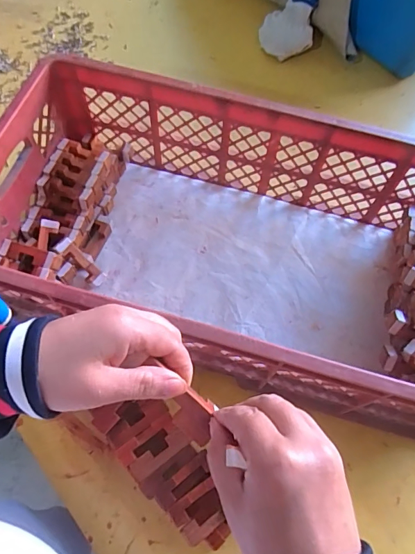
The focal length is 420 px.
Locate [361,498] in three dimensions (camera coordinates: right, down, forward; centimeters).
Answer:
(19.1, 27.4, 50.6)

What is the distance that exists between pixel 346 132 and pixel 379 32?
1.373ft

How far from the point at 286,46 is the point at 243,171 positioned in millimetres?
341

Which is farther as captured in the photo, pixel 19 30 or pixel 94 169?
pixel 19 30

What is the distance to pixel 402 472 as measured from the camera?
0.520 m

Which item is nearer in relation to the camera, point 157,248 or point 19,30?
point 157,248

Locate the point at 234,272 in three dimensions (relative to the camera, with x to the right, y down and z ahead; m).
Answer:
(0.041, -0.006, 0.615)

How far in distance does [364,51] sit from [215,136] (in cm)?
45.9

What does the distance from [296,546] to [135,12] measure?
38.59 inches

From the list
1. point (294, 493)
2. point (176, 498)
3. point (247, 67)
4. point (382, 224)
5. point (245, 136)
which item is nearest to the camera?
point (294, 493)

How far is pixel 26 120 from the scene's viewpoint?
536 mm

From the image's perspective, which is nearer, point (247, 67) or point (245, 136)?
point (245, 136)

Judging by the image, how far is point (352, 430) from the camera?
53.2cm

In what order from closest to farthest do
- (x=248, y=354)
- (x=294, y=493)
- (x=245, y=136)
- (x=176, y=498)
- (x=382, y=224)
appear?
(x=294, y=493)
(x=248, y=354)
(x=176, y=498)
(x=245, y=136)
(x=382, y=224)

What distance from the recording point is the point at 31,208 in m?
0.599

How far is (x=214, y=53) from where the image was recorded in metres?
0.848

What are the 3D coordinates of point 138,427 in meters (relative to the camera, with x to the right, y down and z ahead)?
(-0.082, 0.180, 0.497)

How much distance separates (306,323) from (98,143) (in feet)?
1.414

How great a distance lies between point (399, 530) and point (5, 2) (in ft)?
3.698

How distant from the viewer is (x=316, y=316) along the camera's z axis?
595 millimetres

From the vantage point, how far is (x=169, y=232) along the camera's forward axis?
642mm

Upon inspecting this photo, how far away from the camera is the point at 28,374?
233mm

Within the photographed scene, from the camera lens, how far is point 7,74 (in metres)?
0.776
